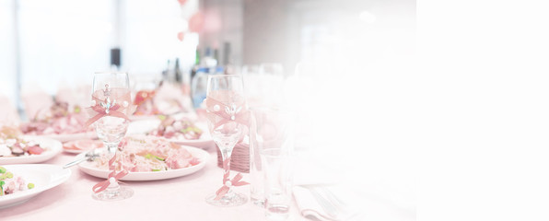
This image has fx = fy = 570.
Which is greater in size, the wine glass at (226, 127) or the glass base at (227, 200)? The wine glass
How wide does the hand have to open to take the wine glass at (226, 127) (cm)? Around 6.3 centimeters
Report the longest visible dimension of the white plate at (149, 175). (Unit: cm) Around 22.2 centimeters
How big is the pink decoration at (110, 104) along its longest side (cm)? Around 7.6 centimeters
